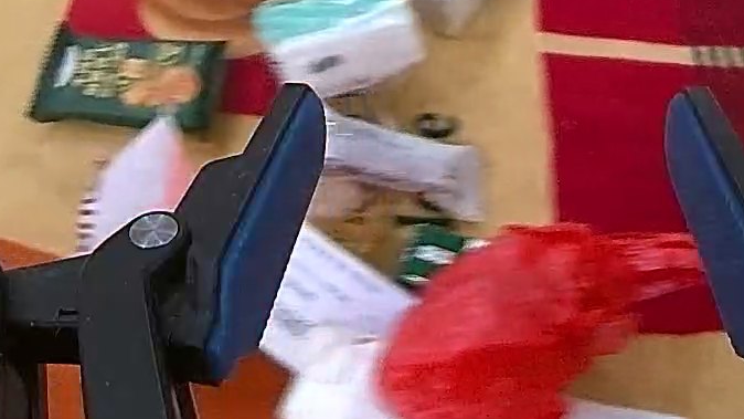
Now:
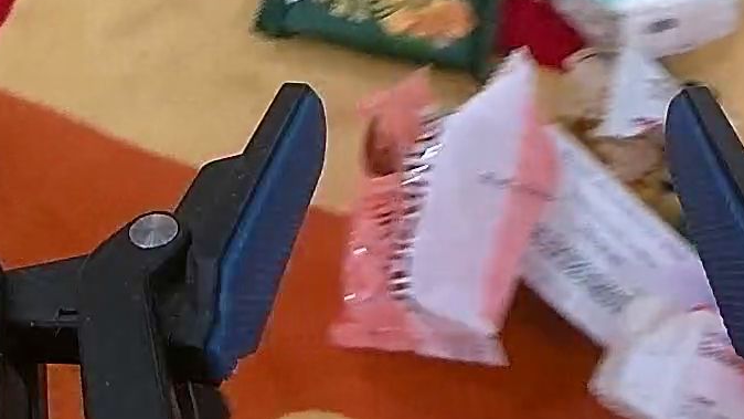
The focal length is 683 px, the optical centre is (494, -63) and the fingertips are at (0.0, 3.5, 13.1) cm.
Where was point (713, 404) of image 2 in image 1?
out of view
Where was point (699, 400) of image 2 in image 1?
out of view
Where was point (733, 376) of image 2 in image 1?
[418, 408]
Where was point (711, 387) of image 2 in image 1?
out of view
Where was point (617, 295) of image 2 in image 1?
[306, 327]
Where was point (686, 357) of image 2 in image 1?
[355, 388]
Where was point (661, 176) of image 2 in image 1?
[377, 210]
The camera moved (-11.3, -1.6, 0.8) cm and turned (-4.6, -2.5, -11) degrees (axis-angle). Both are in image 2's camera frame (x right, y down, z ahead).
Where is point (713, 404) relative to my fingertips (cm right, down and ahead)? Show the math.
Match in image 1: out of view, so can't triangulate
Depth ≈ 16.1 cm
Right of the camera ≈ 6.5 cm
Down from the camera ≈ 13.9 cm
From the fingertips = (right, down, depth) - fingertips = (6.5, 13.9, 16.1) - (0.0, 3.5, 13.1) = (6.5, 10.4, 3.0) cm
Between the fingers? no
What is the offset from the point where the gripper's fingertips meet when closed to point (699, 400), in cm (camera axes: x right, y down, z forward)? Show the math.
Match in image 1: out of view, so can't triangulate
Depth ≈ 16.1 cm
Right of the camera ≈ 6.1 cm
Down from the camera ≈ 13.7 cm
From the fingertips = (right, down, depth) - fingertips = (6.1, 13.7, 16.1) - (0.0, 3.5, 13.1) = (6.1, 10.2, 3.0) cm
Between the fingers? no
